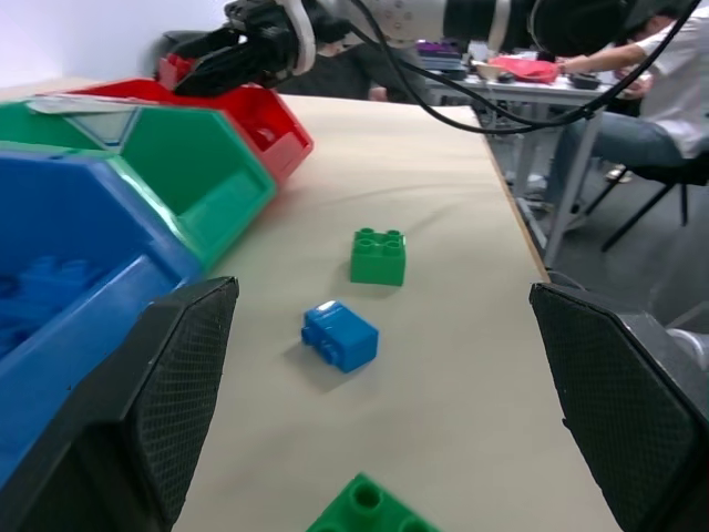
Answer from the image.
Am I right that the spot at pixel (658, 356) is closer to the camera than the spot at pixel (319, 410), or not?
yes
Tell me how far it is between the spot at pixel (263, 359) and the spot at pixel (319, 410). In cm, please. Digits only.
4.0
how far the spot at pixel (658, 356) from the spot at pixel (127, 247)
In cm, please. Digits only.
19.1
How far is the spot at pixel (199, 285) from me, looking through this camera in cm? Digits only.
9.0
Is the spot at pixel (127, 247) more than 50 centimetres from where the picture was taken?
no
How far apart are the spot at pixel (605, 330) and the spot at pixel (174, 517) in real space, point to point in cm? Digits only.
7.7
